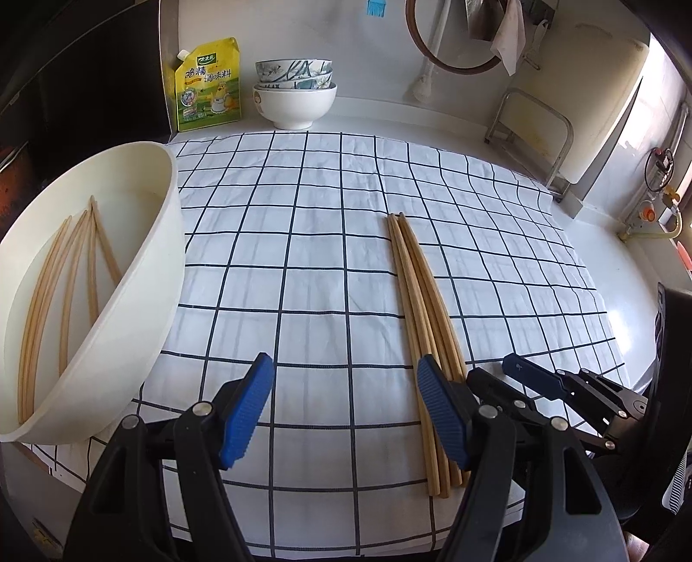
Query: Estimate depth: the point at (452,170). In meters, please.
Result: The point at (452,170) sits about 0.330 m away.
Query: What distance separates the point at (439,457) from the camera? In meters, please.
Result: 0.129 m.
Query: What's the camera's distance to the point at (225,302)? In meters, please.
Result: 0.178 m, roughly.
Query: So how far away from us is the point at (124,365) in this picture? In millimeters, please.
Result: 97 mm or so.
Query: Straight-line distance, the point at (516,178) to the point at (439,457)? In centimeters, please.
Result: Roughly 41.1 cm.
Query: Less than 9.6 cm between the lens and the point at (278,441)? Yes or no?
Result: No
